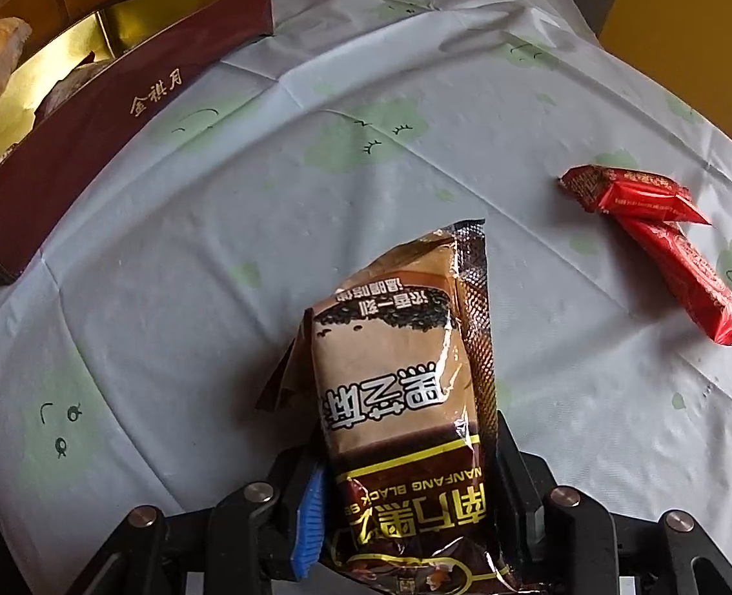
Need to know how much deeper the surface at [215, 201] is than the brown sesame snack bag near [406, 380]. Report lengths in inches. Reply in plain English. 3.0in farther.
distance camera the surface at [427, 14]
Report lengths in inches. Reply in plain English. Roughly 10.2in.
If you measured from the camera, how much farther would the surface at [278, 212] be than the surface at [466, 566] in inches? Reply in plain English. Estimated 3.4in.
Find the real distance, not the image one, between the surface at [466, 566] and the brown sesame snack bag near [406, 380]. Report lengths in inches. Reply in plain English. approx 1.9in
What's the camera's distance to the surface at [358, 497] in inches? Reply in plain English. Depth: 3.3in.
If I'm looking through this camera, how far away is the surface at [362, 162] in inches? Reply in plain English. Approximately 6.9in.
